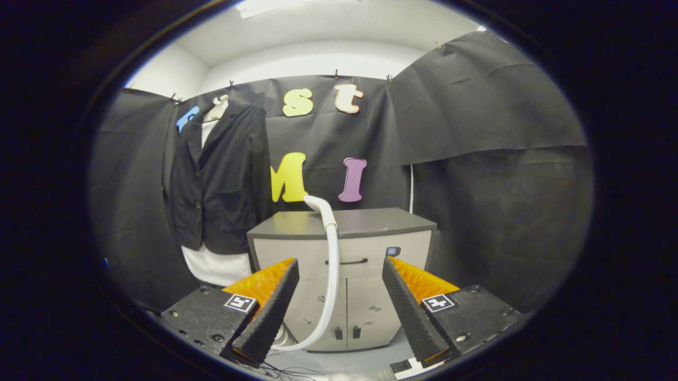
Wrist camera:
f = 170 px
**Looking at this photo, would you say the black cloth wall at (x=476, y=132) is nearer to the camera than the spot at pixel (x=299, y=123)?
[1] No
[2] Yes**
2

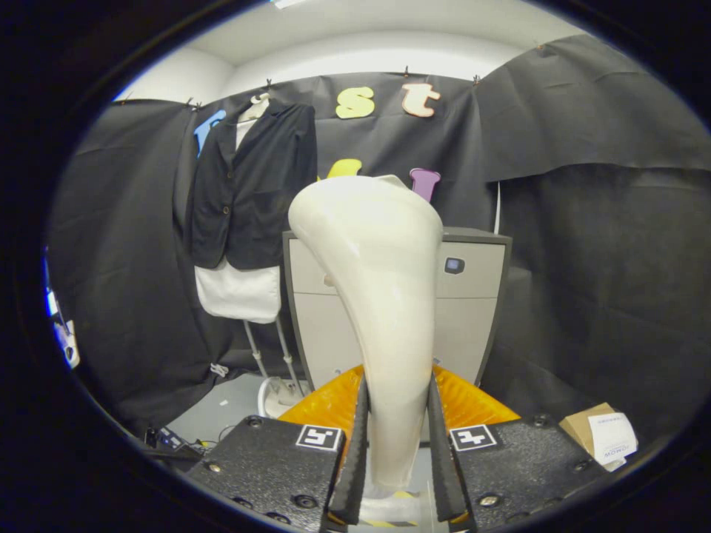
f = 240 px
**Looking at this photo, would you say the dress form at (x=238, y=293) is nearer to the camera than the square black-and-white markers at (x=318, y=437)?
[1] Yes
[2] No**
2

